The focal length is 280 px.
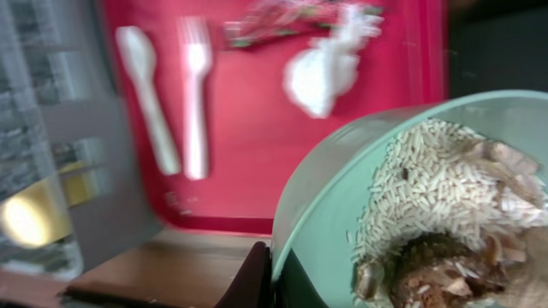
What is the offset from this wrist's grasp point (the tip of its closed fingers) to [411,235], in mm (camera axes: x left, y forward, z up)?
(-64, 32, -3)

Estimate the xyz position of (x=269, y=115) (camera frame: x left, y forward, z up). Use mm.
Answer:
(2, 258, 35)

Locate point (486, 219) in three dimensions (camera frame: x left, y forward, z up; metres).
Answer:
(-0.095, 0.121, -0.029)

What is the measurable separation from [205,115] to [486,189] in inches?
9.30

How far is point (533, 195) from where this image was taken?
4.43 inches

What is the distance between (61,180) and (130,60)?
139 mm

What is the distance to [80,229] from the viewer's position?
25.5 cm

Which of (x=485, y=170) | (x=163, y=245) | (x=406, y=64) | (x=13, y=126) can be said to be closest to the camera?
(x=485, y=170)

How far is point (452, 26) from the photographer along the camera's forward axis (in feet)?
0.618

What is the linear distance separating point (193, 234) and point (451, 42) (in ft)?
1.012

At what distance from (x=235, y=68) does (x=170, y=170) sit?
13.3 cm

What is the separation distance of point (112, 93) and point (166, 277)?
0.777 ft

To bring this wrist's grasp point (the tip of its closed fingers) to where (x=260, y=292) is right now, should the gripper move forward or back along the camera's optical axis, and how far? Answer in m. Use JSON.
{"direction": "back", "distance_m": 0.032}

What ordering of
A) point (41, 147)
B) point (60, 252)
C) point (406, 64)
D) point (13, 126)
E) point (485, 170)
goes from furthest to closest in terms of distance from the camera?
1. point (13, 126)
2. point (60, 252)
3. point (41, 147)
4. point (406, 64)
5. point (485, 170)

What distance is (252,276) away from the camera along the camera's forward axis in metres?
0.068

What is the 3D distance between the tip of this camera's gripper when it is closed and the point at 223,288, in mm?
268

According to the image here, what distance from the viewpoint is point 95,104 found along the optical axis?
0.907 feet

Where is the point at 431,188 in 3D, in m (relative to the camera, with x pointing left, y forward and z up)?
(-0.071, 0.123, -0.016)

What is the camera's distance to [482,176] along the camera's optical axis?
11.8 cm

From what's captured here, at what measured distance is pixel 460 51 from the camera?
0.189m

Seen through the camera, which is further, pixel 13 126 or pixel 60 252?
pixel 13 126

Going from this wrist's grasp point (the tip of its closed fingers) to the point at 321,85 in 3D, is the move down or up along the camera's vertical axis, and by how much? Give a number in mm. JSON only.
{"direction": "up", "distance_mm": 86}

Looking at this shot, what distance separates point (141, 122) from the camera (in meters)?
0.308

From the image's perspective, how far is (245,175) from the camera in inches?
11.03

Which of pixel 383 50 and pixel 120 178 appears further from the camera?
pixel 120 178

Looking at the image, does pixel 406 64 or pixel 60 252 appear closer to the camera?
pixel 406 64

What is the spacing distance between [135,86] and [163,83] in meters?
0.033
